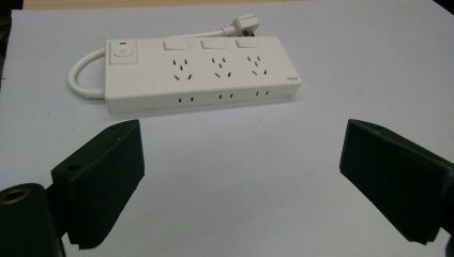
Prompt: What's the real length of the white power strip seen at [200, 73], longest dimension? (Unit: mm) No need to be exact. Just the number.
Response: 251

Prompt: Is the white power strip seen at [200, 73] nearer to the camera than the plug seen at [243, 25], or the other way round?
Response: white power strip

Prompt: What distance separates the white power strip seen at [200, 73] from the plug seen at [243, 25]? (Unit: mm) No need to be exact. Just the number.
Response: 102

